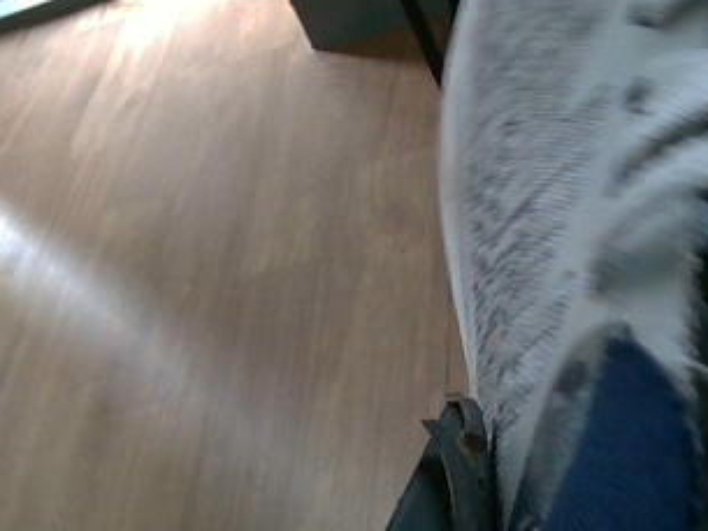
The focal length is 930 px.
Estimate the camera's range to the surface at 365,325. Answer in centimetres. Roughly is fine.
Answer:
84 cm
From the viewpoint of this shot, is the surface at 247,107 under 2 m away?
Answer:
yes
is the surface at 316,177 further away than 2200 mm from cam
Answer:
no
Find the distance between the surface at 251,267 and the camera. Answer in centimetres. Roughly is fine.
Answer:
96 cm
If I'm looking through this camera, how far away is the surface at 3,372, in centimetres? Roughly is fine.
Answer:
101 cm
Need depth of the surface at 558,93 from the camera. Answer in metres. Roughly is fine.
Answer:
0.11 m
